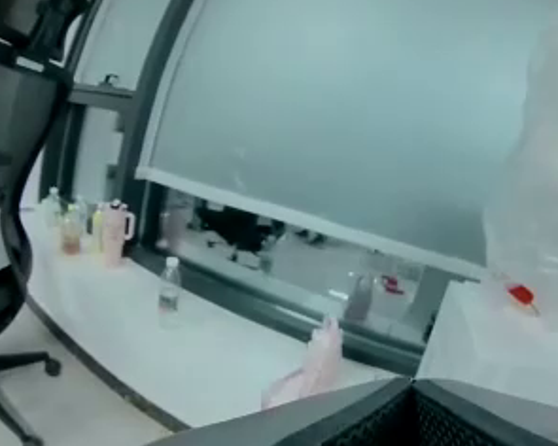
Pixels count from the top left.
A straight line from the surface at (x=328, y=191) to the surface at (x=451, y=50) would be 629mm long.
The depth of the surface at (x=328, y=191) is 962mm.
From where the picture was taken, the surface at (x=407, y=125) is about 819mm away.
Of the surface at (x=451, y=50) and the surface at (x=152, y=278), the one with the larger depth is the surface at (x=152, y=278).
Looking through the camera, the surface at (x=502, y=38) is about 648mm away.
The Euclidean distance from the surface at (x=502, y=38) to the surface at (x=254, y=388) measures 1324mm.
